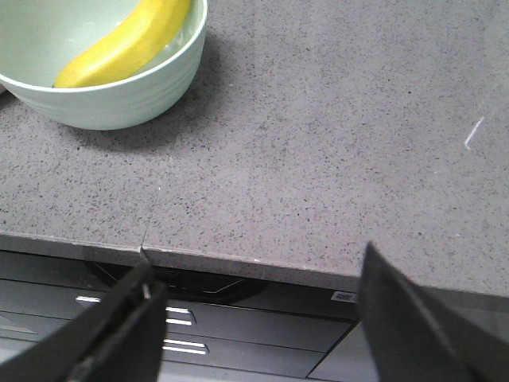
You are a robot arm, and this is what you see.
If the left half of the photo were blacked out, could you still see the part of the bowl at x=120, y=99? no
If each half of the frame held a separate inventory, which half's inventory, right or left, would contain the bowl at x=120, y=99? left
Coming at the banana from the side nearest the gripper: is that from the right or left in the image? right
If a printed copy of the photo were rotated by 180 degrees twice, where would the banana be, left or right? left
